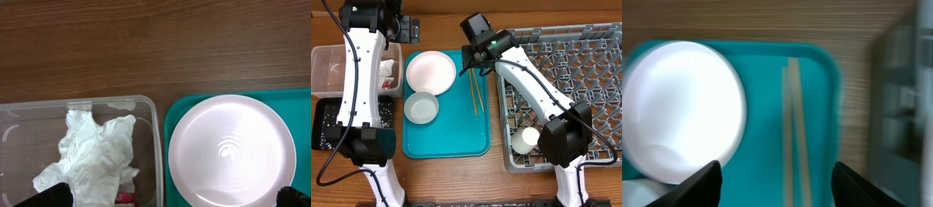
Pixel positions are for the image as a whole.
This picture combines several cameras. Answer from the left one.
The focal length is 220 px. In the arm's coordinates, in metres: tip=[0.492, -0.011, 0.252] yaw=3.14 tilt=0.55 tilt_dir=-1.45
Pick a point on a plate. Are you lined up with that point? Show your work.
Plate: pixel (232, 155)
Where the gripper would land: (186, 155)
Error right in the picture ≈ 0.071 m
Error up in the picture ≈ 0.000 m
Picture right, in the arm's axes = (cos(yaw), sin(yaw)) = (cos(3.14), sin(3.14)) = (-1.000, 0.002)
Picture up, in the arm's axes = (-sin(yaw), cos(yaw)) = (-0.002, -1.000)
Move = error right × picture right + error up × picture up = 0.071 × (-1.000, 0.002) + 0.000 × (-0.002, -1.000) = (-0.071, 0.000) m
Goal = tip + move = (0.492, -0.011) + (-0.071, 0.000) = (0.421, -0.011) m
Distance to move = √((-0.071)² + 0.000²) = 0.071 m
Lined up (within 0.02 m)? 0.071 ≥ 0.02, so no
